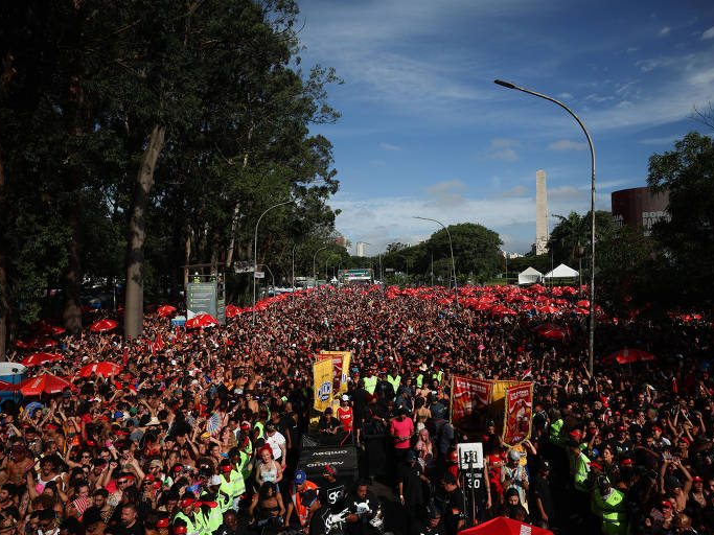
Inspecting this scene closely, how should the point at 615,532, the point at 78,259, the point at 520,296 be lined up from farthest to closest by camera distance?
the point at 520,296
the point at 78,259
the point at 615,532

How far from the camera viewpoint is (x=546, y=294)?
4082cm

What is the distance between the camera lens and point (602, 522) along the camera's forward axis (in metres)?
6.35

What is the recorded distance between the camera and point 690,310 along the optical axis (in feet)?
59.2

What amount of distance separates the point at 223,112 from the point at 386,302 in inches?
853

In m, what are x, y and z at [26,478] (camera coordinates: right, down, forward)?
(-4.28, 2.73, 6.57)

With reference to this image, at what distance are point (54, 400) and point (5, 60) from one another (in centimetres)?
1312

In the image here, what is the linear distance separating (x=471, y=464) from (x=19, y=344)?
19.9m

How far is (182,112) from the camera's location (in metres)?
22.6

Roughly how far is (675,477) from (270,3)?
31507mm

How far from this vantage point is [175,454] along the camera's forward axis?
7277mm

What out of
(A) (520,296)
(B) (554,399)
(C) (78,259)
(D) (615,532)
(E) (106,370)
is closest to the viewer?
(D) (615,532)

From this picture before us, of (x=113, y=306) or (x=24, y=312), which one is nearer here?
(x=24, y=312)

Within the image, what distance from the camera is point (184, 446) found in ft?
26.4

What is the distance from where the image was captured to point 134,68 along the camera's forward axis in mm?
20936

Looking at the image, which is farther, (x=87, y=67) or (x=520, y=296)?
(x=520, y=296)

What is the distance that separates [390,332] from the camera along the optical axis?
2277cm

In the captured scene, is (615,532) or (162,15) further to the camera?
(162,15)

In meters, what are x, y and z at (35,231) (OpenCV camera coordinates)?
(-12.44, -1.39, 19.58)

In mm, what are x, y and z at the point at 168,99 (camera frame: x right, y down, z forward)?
(-8656, -7726, 23173)

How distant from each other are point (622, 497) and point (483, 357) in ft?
36.4

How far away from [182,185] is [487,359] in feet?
80.1

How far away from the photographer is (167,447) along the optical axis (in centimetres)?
751
